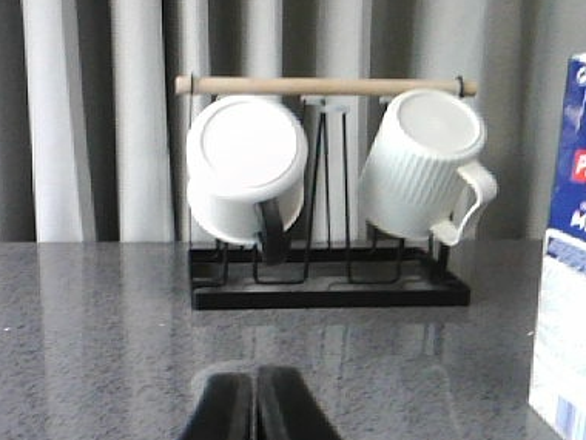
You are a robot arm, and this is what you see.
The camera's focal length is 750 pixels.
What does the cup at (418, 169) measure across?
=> ~98 millimetres
